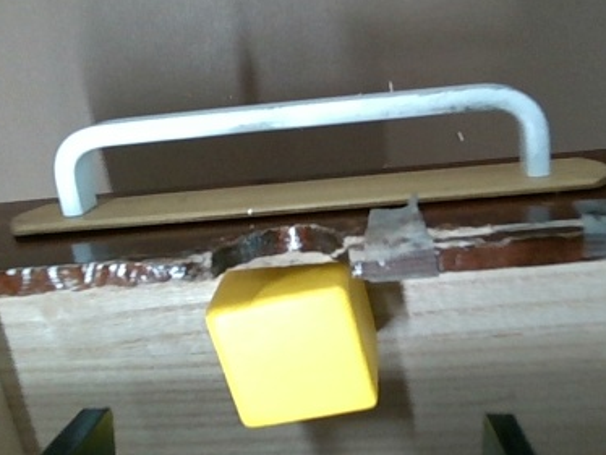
the small yellow cube at x=295, y=340 forward separation from fingertips along the approach axis - 0.046 m
the small yellow cube at x=295, y=340 horizontal offset from tool tip - left 0.005 m
